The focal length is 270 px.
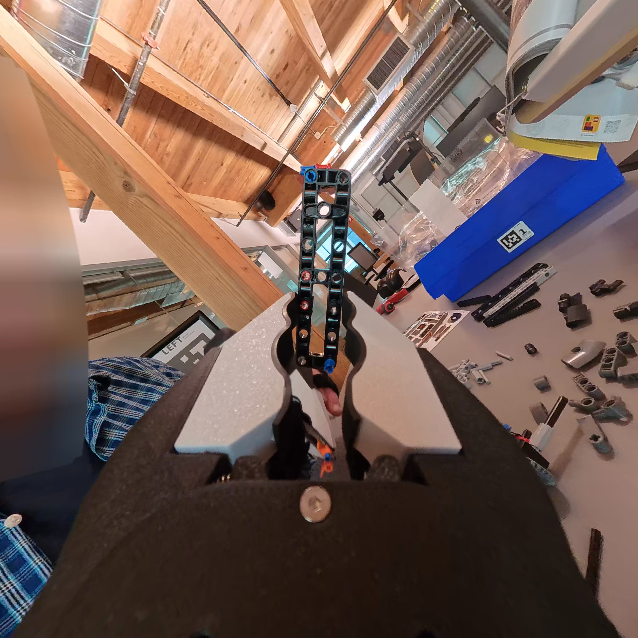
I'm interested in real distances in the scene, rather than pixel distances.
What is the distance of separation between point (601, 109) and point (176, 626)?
1.626 feet

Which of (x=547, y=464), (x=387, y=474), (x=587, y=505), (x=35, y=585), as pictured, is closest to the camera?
(x=387, y=474)

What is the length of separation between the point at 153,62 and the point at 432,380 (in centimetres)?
320.6

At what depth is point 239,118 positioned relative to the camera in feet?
11.038

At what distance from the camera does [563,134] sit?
0.981 ft

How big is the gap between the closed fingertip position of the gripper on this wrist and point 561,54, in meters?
0.224

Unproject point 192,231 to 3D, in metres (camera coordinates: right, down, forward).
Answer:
(-0.409, -0.283, 0.868)

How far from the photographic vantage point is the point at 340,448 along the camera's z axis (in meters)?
0.386

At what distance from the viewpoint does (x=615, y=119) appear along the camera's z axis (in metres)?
0.291

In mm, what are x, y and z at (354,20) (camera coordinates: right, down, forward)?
(480, -4089, 3666)

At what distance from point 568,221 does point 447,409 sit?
0.497 meters

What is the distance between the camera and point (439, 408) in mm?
72

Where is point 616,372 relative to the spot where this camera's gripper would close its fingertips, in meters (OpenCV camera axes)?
(0.190, 0.049, 0.019)

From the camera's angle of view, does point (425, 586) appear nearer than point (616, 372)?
Yes

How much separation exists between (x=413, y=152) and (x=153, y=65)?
2.107 metres

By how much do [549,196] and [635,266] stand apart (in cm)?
21.1

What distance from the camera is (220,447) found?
63 mm

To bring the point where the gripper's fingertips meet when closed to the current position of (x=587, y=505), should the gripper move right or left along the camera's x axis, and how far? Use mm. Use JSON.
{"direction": "right", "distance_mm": 137}

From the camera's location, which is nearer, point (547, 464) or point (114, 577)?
point (114, 577)

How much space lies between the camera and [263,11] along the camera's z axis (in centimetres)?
269.3

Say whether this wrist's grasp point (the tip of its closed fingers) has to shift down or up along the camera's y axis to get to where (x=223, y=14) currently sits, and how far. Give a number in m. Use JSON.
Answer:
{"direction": "up", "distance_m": 2.761}

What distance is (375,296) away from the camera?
1.502 m

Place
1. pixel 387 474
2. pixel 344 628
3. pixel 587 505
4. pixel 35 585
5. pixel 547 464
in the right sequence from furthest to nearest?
pixel 35 585 > pixel 547 464 > pixel 587 505 > pixel 387 474 > pixel 344 628

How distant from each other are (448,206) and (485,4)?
832 mm

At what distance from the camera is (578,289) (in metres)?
0.267

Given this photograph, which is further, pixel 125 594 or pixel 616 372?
pixel 616 372

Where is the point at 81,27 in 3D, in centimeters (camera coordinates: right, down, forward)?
(-110.0, -135.0, 123.8)
